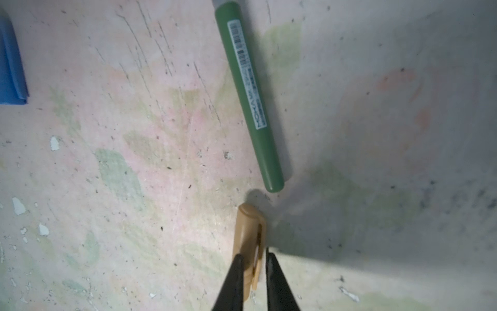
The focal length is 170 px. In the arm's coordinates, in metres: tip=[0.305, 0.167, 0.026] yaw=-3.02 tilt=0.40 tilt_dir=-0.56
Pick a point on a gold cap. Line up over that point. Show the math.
Gold cap: at (248, 228)
Where the gripper would land: (254, 255)
Error right in the picture ≈ -0.003 m
Error up in the picture ≈ 0.015 m
Picture right, in the arm's axes = (cos(yaw), sin(yaw)) = (cos(-3.02), sin(-3.02)) = (-0.993, -0.121)
Picture up, in the arm's axes = (-sin(yaw), cos(yaw)) = (0.121, -0.993)
Move = error right × picture right + error up × picture up = -0.003 × (-0.993, -0.121) + 0.015 × (0.121, -0.993) = (0.005, -0.015) m
Goal = tip + move = (0.305, 0.167) + (0.005, -0.015) = (0.310, 0.152) m
Distance to move = √(0.005² + (-0.015)²) = 0.016 m
Lined up before moving (within 0.02 m)? 0.016 < 0.02, so yes
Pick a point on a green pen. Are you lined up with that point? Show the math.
Green pen: at (250, 94)
Where the gripper would land: (254, 255)
Error right in the picture ≈ -0.001 m
Error up in the picture ≈ 0.081 m
Picture right, in the arm's axes = (cos(yaw), sin(yaw)) = (cos(-3.02), sin(-3.02)) = (-0.993, -0.121)
Picture up, in the arm's axes = (-sin(yaw), cos(yaw)) = (0.121, -0.993)
Move = error right × picture right + error up × picture up = -0.001 × (-0.993, -0.121) + 0.081 × (0.121, -0.993) = (0.011, -0.080) m
Goal = tip + move = (0.305, 0.167) + (0.011, -0.080) = (0.316, 0.087) m
Distance to move = √(0.011² + (-0.080)²) = 0.081 m
Lined up (within 0.02 m)? 0.081 ≥ 0.02, so no
